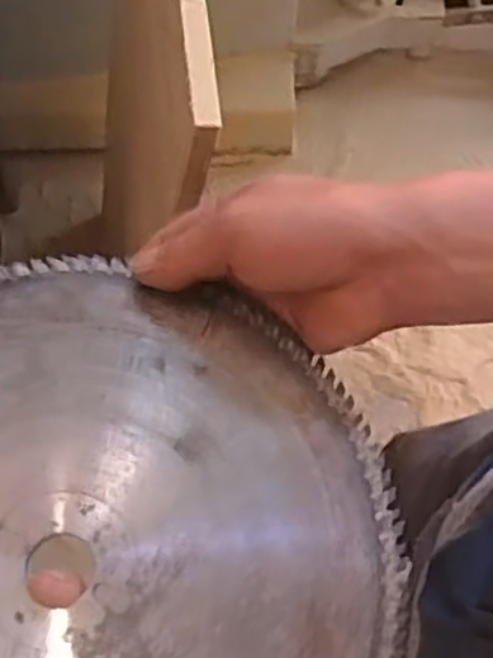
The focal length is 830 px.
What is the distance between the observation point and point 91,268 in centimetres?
41.1

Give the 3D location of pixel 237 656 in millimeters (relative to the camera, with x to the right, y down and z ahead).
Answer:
(-4, 139, 347)

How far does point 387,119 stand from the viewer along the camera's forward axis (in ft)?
5.106

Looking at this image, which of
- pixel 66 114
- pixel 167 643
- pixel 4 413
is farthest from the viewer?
pixel 66 114

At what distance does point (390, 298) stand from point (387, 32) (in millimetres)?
1257

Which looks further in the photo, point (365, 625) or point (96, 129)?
point (96, 129)

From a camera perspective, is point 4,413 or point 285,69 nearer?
point 4,413

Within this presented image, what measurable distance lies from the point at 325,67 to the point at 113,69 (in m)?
0.382

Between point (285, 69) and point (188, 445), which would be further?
point (285, 69)

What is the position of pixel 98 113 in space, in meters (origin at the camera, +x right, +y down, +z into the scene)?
(-0.246, -0.357, 1.401)

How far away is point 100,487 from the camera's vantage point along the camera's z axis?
37.3 cm

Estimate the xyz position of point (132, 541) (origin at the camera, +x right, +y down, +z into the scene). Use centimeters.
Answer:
(-5.0, 9.4, 36.3)

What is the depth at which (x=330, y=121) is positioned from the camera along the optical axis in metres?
1.521

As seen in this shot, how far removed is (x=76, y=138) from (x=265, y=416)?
1143 mm

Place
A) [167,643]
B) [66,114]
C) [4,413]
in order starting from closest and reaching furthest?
[167,643]
[4,413]
[66,114]

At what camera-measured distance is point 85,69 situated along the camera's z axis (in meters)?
1.336

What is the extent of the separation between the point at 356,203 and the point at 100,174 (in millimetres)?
1191

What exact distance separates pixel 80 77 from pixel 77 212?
10.05 inches

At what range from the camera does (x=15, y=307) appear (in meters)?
0.405

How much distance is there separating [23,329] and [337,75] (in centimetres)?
123.0

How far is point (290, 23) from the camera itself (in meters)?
1.373

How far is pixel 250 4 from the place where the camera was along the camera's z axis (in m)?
1.310

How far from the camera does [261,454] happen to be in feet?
1.234
